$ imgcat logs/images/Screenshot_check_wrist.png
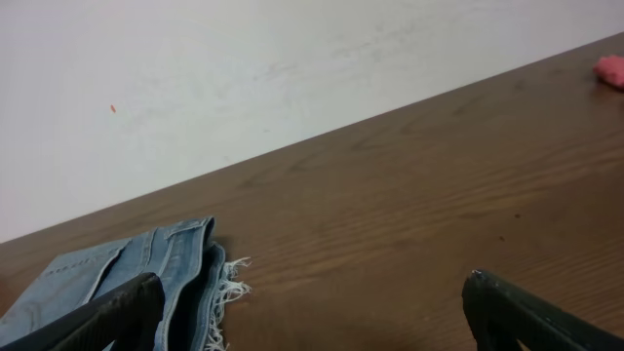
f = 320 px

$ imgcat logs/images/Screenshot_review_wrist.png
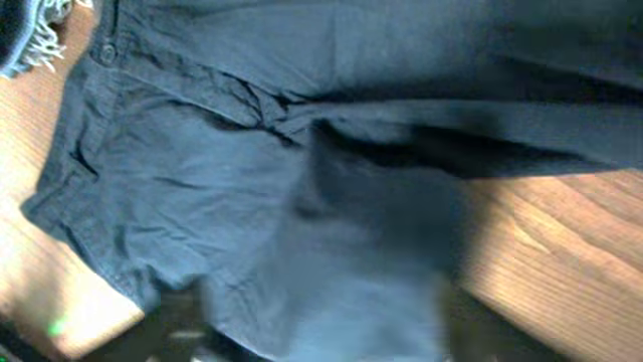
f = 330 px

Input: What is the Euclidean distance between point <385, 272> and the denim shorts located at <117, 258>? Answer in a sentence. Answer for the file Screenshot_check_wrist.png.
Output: I get 28.5 centimetres.
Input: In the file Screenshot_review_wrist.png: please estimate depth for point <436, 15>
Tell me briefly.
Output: Estimated at 24.0 centimetres.
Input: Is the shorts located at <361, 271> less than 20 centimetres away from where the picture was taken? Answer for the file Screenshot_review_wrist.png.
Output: no
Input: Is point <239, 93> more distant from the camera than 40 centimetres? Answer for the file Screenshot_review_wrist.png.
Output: no
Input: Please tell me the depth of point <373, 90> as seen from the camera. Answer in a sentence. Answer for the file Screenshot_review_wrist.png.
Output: Point <373, 90> sits about 25.7 centimetres away.
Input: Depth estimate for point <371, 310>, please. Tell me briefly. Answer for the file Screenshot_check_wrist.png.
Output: 27.7 centimetres or so.
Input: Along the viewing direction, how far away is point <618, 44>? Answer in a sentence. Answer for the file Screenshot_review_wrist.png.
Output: I'd estimate 21.6 centimetres.
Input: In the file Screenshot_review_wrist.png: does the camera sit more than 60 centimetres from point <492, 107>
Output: no
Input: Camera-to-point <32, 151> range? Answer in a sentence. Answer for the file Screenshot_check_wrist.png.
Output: It's about 52.4 centimetres away.
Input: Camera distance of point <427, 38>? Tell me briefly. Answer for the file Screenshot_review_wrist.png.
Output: 24.3 centimetres.
